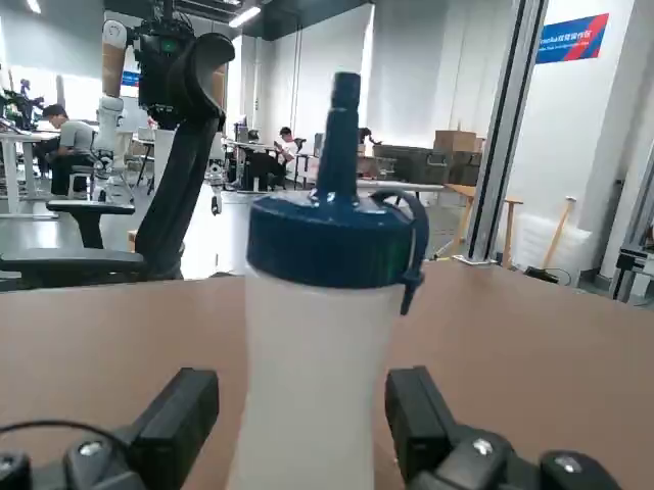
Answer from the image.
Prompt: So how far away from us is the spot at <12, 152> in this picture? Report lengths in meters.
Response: 3.575 meters.

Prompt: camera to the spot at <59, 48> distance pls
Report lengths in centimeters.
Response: 536.5 centimeters.

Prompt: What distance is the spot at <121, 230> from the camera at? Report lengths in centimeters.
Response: 339.5 centimeters.

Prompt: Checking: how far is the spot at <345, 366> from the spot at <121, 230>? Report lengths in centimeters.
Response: 375.1 centimeters.

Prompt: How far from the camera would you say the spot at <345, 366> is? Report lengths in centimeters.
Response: 11.5 centimeters.

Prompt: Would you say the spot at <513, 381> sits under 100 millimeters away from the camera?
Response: No.

